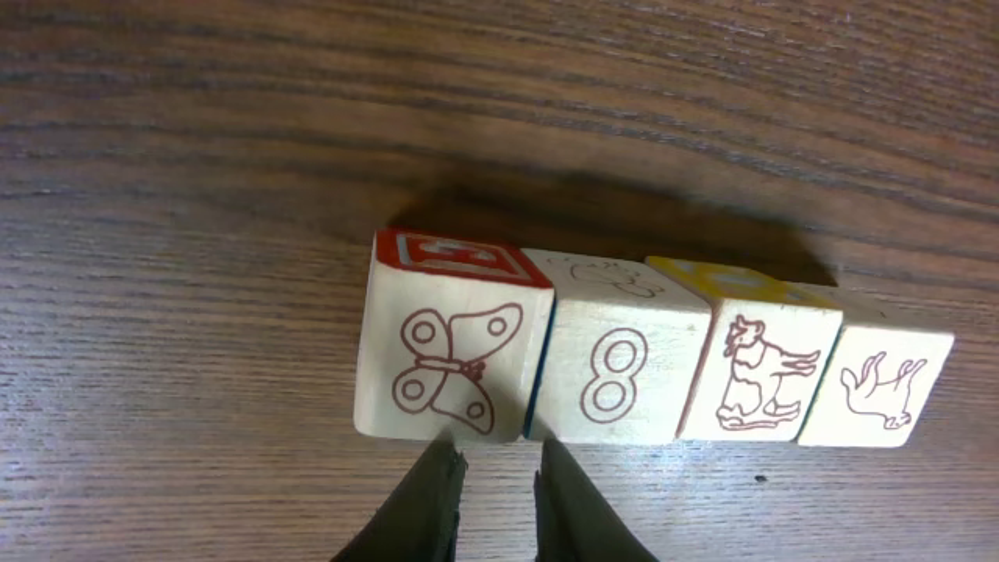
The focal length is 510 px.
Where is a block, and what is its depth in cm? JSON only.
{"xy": [459, 291], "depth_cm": 7.8}
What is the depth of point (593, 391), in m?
0.090
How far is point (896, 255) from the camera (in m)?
0.134
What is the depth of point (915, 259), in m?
0.136
